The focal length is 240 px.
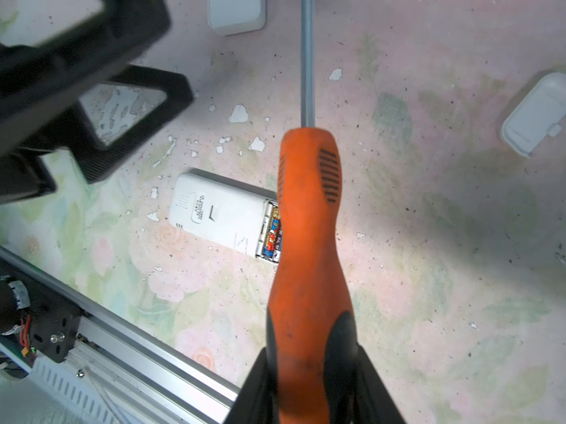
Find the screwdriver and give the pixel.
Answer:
(309,219)

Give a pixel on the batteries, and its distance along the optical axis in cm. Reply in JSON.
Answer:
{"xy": [272, 238], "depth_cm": 22.3}

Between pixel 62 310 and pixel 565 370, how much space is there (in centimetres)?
50.9

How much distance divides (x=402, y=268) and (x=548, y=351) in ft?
0.398

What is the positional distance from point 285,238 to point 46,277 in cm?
41.1

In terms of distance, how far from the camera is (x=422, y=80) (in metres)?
0.193

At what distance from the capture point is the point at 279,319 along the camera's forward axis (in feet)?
0.233

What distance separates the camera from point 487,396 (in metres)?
0.172

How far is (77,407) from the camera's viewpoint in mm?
322

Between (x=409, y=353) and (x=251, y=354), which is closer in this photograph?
(x=409, y=353)

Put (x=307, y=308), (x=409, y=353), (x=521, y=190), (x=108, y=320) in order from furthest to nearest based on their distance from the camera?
(x=108, y=320) > (x=409, y=353) > (x=521, y=190) > (x=307, y=308)

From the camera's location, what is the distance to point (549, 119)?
0.527 ft

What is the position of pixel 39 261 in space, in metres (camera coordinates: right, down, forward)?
(-0.314, 0.062, 0.349)

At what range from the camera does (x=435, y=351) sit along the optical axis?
18.6 centimetres

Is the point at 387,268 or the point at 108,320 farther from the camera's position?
the point at 108,320

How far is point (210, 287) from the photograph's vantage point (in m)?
0.261

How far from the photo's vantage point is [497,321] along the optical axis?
0.561 ft

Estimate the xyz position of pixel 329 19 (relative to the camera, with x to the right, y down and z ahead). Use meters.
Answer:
(0.044, -0.163, 0.221)

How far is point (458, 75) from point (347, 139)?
0.099 m
